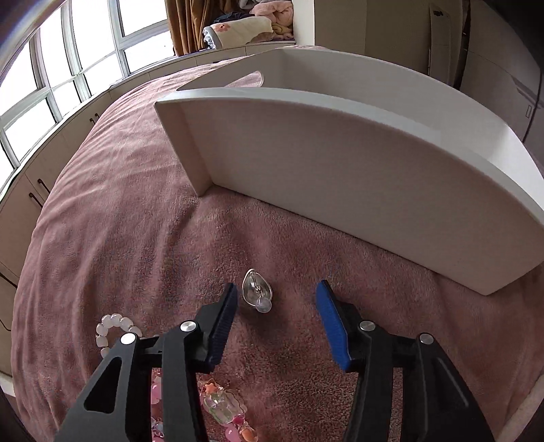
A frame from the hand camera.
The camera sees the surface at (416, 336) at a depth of 10.1 cm.
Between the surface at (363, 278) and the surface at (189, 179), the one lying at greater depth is the surface at (189, 179).
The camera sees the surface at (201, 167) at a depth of 16.4 cm.
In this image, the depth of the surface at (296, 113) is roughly 8.1 cm.
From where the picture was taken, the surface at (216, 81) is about 13.5 cm away.
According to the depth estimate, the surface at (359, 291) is 12.3 cm from the camera.
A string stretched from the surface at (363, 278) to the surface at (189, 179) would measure 15.6 cm.
